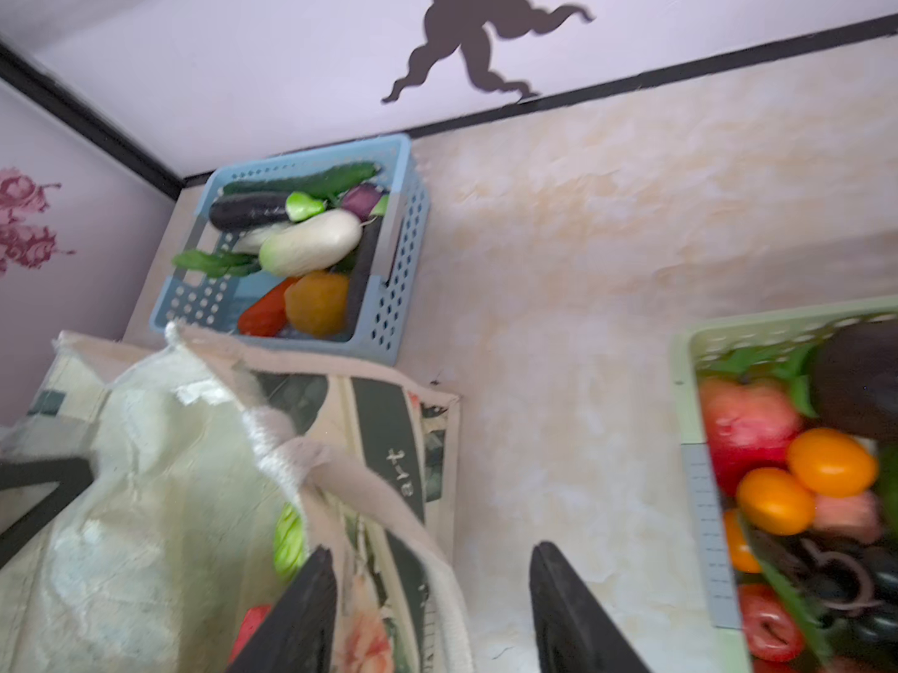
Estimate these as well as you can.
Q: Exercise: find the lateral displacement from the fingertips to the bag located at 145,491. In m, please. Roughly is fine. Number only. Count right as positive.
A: -0.18
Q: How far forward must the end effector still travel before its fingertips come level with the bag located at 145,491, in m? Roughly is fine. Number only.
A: 0.13
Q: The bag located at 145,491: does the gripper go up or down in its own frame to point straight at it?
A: down
